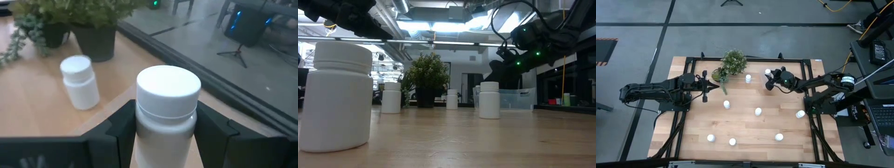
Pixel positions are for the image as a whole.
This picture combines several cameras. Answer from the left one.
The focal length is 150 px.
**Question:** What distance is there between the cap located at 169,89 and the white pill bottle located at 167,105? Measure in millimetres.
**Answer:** 8mm

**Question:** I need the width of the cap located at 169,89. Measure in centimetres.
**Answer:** 3.2cm

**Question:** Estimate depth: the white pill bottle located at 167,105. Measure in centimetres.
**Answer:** 7.5cm

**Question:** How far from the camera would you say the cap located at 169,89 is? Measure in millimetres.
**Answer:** 78mm

